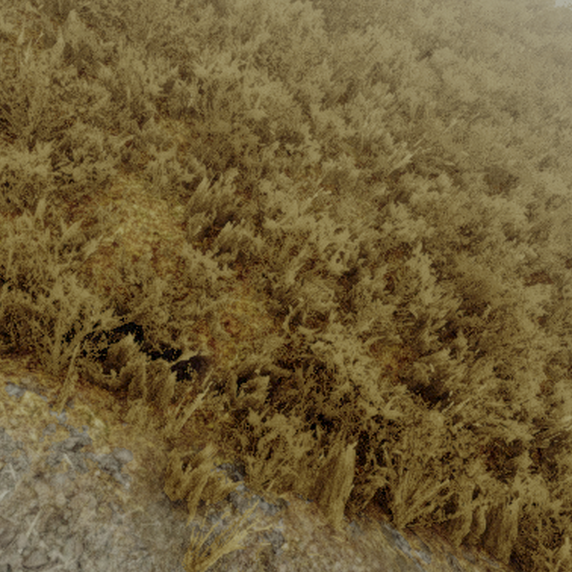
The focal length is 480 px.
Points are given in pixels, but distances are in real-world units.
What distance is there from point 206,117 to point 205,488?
3.14 meters

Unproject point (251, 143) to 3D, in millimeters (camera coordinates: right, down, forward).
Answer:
(-261, -1144, 3875)

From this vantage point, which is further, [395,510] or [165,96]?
[165,96]

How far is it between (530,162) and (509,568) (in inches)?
189

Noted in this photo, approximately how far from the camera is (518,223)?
5.18m

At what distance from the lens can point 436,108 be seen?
6215 mm

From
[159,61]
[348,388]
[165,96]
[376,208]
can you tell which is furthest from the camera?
[376,208]

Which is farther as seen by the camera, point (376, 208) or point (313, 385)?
point (376, 208)

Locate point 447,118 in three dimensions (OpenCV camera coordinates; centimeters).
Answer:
(215, -221, 625)

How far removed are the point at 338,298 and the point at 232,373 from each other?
1.31 meters

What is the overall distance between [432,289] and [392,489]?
1.58 metres

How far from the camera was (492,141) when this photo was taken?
18.7 feet

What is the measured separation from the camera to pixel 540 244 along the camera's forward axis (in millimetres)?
5731

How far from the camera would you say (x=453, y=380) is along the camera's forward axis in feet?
12.5

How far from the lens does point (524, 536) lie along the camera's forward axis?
131 inches

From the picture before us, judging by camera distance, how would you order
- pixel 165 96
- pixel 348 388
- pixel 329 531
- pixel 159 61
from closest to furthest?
pixel 329 531, pixel 348 388, pixel 159 61, pixel 165 96

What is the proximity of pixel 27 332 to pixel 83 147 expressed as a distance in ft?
4.36

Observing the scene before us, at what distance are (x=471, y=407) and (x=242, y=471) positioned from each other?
1.78m

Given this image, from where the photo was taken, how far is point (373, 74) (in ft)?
19.7

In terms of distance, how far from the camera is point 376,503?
10.5ft

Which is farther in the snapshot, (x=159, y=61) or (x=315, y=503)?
(x=159, y=61)

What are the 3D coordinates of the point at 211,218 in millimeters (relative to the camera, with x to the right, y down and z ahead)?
(-567, -522, 3775)

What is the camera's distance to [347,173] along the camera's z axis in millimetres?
4681
